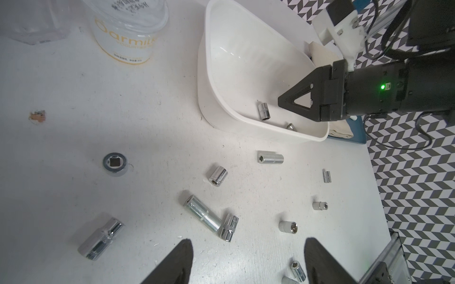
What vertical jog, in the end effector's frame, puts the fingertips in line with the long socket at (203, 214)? Down by 0.058m
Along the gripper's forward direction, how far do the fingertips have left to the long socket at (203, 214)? 0.069m
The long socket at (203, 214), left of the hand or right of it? Left
